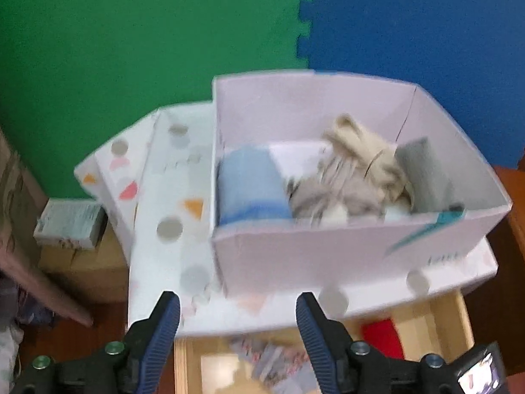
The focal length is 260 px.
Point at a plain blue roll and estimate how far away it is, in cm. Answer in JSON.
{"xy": [252, 192], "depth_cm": 18.3}
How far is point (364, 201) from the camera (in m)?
0.208
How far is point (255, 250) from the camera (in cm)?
18.0
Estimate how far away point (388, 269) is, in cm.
23.0
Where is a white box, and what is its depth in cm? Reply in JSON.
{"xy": [259, 107], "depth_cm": 33.2}
